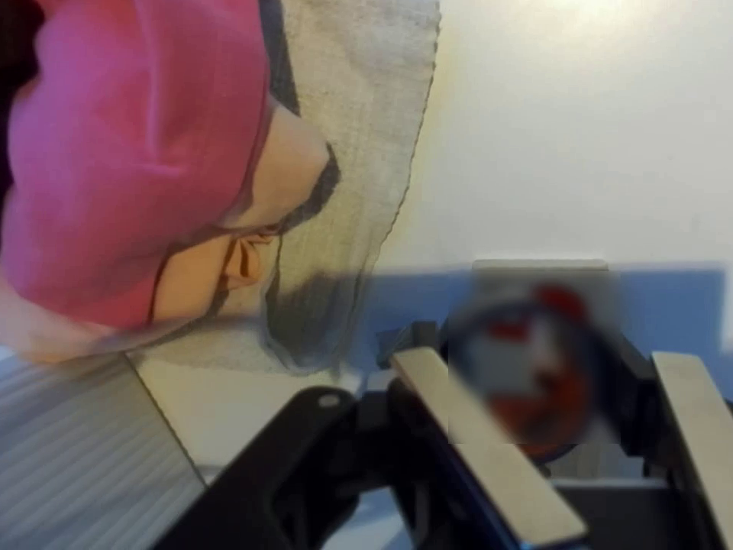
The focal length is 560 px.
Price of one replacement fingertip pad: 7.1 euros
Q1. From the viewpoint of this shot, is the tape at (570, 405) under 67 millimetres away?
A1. No

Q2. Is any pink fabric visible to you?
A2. Yes, there is.

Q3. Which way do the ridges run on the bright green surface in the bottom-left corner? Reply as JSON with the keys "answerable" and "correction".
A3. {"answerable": false, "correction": "The ridged surface in the bottom-left corner is grey, not bright green."}

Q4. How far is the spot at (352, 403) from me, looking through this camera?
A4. Close to 114 millimetres.

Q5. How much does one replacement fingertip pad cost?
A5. 7.1 euros

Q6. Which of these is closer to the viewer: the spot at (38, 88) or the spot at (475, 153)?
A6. Looks like the spot at (38, 88).

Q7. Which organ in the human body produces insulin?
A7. The pancreas

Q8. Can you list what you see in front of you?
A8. I see a bundle of pink and peach fabric, a greyish-beige cloth, a white surface, a grey ridged surface, a blurry round patch with red in it, and my gripper.

